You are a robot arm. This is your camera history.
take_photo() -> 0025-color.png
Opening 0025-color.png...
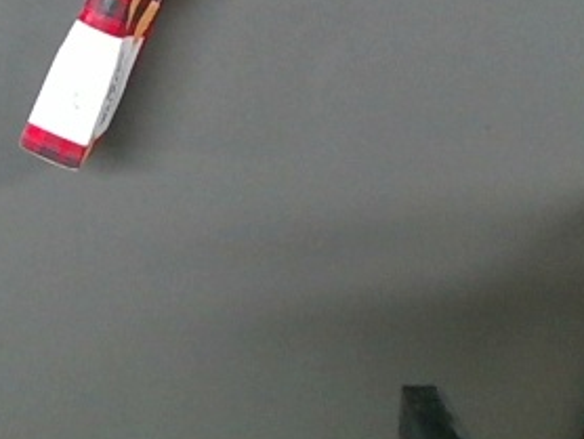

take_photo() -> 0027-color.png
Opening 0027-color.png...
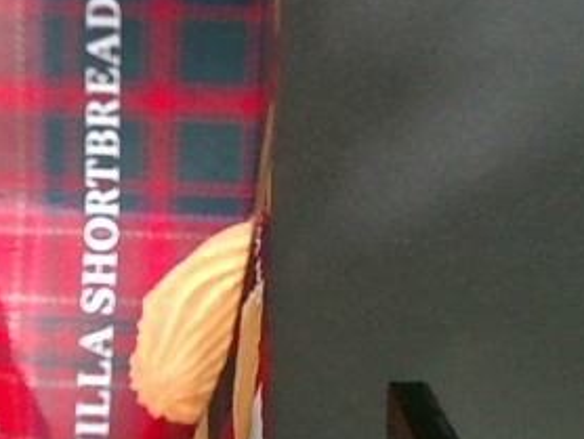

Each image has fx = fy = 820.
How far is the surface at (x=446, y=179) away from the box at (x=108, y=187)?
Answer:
127 mm
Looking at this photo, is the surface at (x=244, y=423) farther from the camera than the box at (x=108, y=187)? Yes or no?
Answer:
Yes
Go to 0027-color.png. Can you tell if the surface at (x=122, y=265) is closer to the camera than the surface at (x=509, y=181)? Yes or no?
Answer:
Yes
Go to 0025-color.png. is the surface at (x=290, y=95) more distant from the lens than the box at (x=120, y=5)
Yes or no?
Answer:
Yes
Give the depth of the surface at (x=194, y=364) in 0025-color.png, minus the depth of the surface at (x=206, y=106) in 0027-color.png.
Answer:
570 mm
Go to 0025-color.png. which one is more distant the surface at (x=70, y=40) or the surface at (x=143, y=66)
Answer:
The surface at (x=143, y=66)
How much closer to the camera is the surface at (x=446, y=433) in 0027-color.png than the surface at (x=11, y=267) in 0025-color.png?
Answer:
493 mm
